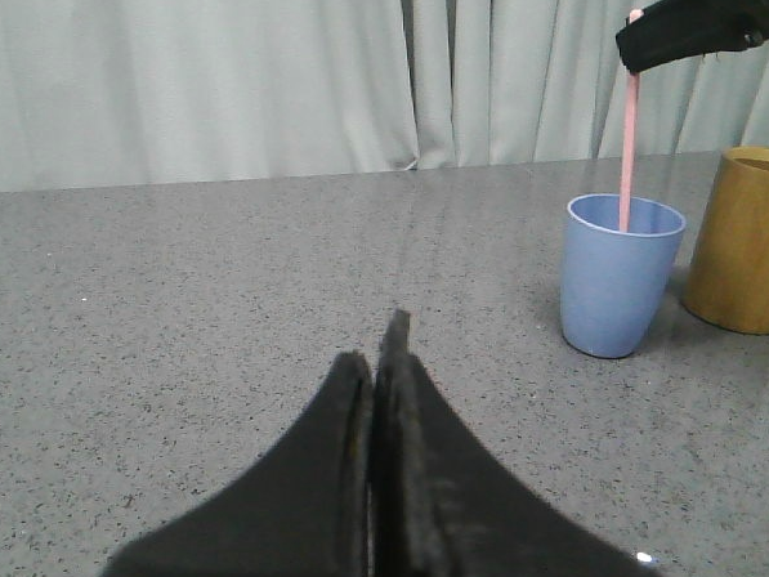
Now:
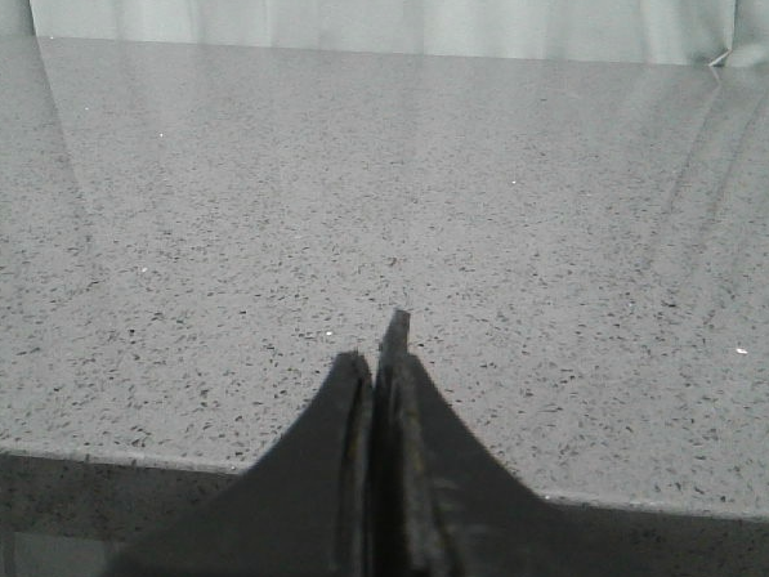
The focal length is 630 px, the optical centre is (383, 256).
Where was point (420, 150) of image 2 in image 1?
[152, 331]
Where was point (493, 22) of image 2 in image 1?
[216, 150]
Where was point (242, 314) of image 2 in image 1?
out of view
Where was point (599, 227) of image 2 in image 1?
hidden
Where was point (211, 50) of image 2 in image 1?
out of view
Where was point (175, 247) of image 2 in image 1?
out of view
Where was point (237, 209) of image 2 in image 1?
out of view
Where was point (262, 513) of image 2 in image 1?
on the gripper
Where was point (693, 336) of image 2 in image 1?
hidden
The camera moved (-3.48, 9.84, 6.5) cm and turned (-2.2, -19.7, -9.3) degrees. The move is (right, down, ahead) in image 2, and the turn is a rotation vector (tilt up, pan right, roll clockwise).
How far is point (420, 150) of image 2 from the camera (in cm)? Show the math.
Match in image 1: (152, 331)
Lens distortion: small
With the camera's turn undone = (152, 331) rotated by (2.2, 19.7, 9.3) degrees = (371, 284)
Shift in y = 284 − 150 = 134 px
Pixels from centre = 284 − 256 = 28 px
Depth = (focal length × move down − pixels from centre × move ahead) / shift = (630 × 9.84 − 28 × 6.5) / 134 = (6199.2 − 182) / 134 = 6017.2 / 134 = 44.9 cm
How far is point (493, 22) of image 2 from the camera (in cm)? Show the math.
Match in image 1: (216, 150)
Lens distortion: small
With the camera's turn undone = (216, 150) rotated by (2.2, 19.7, 9.3) degrees = (456, 120)
Shift in y = 120 − 22 = 98 px
Pixels from centre = 120 − 256 = -136 px
Depth = (focal length × move down − pixels from centre × move ahead) / shift = (630 × 9.84 − (-136) × 6.5) / 98 = (6199.2 − (-884)) / 98 = 7083.2 / 98 = 72.3 cm
